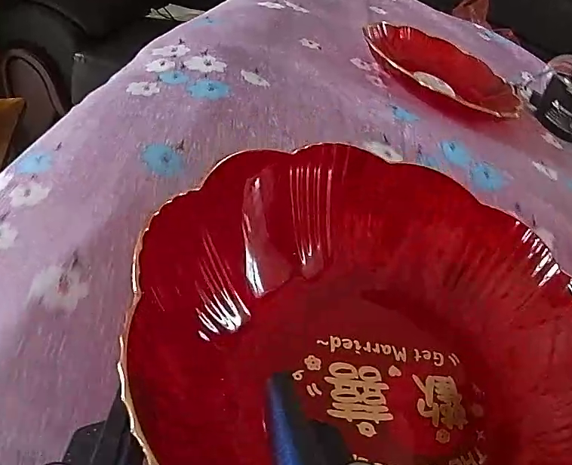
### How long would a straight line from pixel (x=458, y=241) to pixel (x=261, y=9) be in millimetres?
about 329 millimeters

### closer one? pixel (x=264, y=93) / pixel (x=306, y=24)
pixel (x=264, y=93)

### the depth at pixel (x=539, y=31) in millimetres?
about 1265 millimeters

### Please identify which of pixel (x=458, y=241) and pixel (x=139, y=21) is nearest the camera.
pixel (x=458, y=241)

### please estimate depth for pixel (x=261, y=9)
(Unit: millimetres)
about 419 millimeters

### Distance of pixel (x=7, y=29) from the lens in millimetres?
about 1012 millimeters

